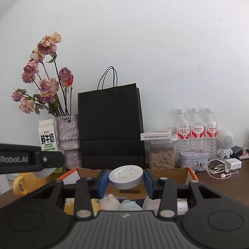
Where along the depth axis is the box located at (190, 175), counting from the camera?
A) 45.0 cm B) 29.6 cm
B
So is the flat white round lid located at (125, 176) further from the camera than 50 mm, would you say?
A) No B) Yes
B
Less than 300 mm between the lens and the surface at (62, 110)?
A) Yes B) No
B
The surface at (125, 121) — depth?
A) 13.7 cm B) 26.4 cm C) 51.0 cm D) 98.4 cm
C
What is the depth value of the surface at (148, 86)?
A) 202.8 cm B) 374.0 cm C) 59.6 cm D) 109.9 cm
C
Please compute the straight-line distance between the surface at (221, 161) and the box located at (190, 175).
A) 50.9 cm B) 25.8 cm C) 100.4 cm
B
